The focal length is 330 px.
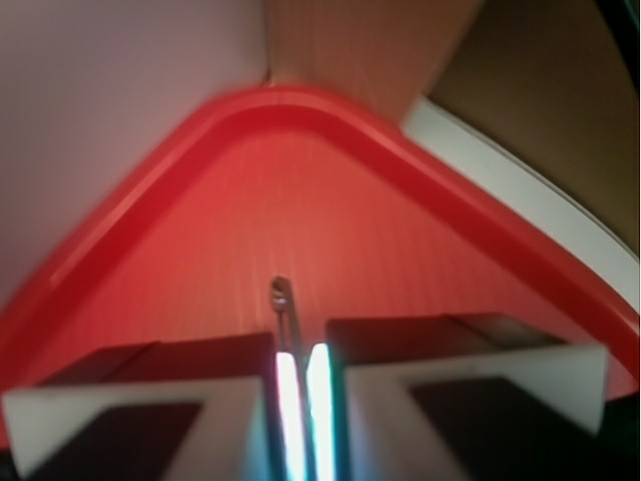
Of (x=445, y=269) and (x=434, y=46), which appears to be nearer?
(x=434, y=46)

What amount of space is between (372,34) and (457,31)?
0.110ft

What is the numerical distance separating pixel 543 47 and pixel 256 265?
155 millimetres

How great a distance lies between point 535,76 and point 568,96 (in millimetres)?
17

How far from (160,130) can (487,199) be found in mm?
151

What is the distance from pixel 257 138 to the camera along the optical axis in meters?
0.167

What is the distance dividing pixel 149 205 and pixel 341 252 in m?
0.091

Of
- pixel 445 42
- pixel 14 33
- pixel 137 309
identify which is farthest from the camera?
pixel 137 309

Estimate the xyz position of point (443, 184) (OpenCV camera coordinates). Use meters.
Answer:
(0.065, -0.028, 0.153)

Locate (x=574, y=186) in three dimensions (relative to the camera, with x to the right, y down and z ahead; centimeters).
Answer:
(14.8, -3.2, 17.0)

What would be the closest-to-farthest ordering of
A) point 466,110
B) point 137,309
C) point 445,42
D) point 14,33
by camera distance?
point 14,33 → point 445,42 → point 137,309 → point 466,110

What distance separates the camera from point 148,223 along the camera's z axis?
0.152 meters

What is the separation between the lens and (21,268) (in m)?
0.126

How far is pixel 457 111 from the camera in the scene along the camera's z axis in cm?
18.2

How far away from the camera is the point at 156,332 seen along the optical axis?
0.144 metres

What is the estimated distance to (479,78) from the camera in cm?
15.9

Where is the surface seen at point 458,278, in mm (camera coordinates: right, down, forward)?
(75, 16, 158)

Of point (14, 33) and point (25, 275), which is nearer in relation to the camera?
point (14, 33)

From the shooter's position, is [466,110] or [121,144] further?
[466,110]

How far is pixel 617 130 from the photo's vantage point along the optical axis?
0.431 feet

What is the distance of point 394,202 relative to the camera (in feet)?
0.540

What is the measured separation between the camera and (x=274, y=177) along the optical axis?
0.163 metres

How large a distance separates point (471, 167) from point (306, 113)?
94 millimetres
